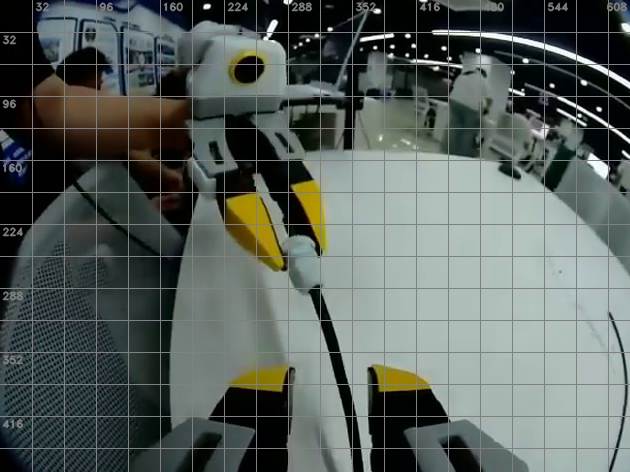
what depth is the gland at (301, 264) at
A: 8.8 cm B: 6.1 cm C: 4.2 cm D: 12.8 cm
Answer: D
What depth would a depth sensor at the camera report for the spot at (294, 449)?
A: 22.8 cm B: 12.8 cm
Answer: B
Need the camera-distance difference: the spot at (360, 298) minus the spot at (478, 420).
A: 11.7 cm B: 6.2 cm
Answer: A
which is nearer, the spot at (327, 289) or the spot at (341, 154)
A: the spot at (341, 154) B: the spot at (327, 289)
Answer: B
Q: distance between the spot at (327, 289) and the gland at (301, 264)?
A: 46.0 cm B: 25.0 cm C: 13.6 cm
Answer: C
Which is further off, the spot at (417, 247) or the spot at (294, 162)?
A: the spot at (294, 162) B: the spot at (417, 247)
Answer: B
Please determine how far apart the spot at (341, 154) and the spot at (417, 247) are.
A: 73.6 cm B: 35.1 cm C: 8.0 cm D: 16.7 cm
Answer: B
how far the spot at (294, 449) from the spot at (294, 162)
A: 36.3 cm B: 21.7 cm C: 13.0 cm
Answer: B
